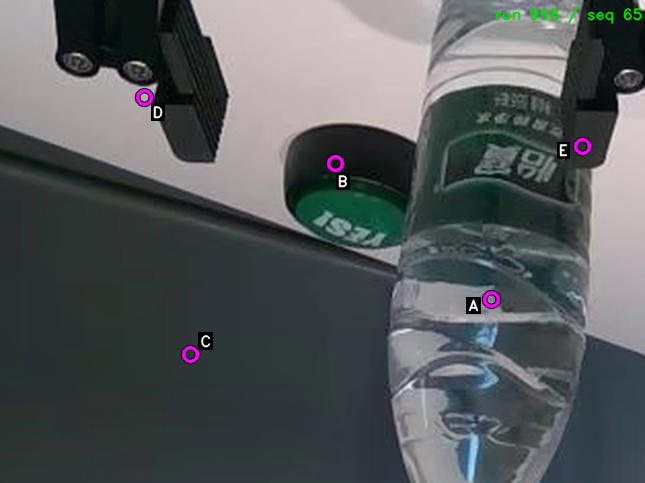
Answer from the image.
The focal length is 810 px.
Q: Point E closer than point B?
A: Yes
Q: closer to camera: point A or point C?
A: Point A
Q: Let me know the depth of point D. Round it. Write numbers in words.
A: Forty-four centimetres
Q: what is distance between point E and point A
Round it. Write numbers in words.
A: Eight centimetres
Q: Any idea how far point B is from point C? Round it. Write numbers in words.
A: Sixty-two centimetres
